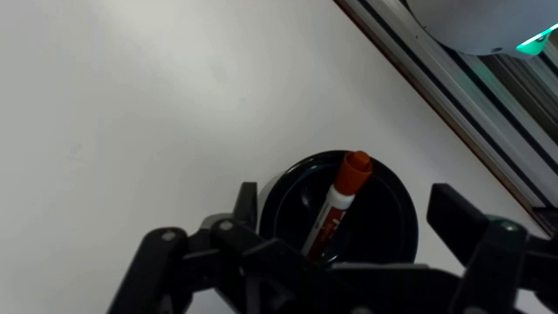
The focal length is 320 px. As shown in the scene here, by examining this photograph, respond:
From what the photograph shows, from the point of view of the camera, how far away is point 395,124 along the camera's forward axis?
315 mm

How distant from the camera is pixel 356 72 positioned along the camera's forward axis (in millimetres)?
313

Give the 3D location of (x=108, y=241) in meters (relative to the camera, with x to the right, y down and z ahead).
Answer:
(-0.137, 0.066, 0.254)

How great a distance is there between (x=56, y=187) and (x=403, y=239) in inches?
10.27

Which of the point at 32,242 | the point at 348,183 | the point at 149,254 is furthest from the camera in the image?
the point at 32,242

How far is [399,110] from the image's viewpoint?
0.318 meters

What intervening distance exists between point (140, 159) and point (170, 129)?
3.5 cm

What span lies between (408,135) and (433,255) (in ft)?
0.387

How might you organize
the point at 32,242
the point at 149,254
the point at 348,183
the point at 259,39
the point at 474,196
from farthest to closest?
the point at 474,196 > the point at 259,39 > the point at 32,242 > the point at 348,183 > the point at 149,254

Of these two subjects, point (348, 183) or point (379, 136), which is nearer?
point (348, 183)

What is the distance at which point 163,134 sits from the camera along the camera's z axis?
271 millimetres

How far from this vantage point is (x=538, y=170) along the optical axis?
0.298 metres

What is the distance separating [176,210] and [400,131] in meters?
0.222

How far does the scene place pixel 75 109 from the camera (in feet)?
0.854

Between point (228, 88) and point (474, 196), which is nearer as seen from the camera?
point (228, 88)

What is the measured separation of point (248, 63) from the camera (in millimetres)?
293

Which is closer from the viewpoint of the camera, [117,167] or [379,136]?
[117,167]

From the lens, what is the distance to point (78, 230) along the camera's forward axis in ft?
0.824

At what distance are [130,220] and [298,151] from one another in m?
0.152

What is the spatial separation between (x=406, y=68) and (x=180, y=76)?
219mm

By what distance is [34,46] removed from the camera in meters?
0.260

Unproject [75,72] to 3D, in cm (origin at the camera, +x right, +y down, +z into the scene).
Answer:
(-16.9, -7.0, 26.3)

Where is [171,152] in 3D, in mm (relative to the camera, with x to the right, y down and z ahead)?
(-92, -5, 271)
